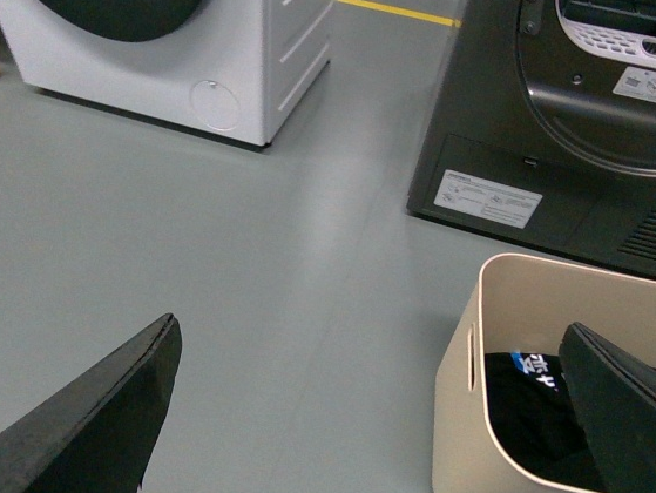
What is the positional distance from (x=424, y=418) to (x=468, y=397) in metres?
0.182

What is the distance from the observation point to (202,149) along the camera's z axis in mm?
1024

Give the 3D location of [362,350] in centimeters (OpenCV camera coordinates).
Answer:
(5.1, 15.7, 70.8)

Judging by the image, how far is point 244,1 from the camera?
2.732 ft

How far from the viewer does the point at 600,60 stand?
668 millimetres

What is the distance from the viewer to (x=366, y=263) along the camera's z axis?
84.2cm

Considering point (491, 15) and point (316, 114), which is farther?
point (316, 114)

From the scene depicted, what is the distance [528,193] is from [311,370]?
491 millimetres

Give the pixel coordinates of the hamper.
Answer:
(466, 427)

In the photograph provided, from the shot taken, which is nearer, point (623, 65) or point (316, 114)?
point (623, 65)

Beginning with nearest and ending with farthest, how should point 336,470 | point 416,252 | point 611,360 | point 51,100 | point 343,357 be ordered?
point 611,360, point 336,470, point 343,357, point 416,252, point 51,100

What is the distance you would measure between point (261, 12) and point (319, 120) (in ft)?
1.167

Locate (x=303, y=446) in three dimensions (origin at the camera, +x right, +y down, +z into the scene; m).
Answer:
(-0.032, 0.258, 0.600)

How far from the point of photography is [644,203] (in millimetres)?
782

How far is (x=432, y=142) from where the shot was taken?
2.670 feet

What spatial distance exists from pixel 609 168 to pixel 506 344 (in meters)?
0.334

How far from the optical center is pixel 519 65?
69.5 centimetres

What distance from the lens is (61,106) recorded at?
3.535 feet
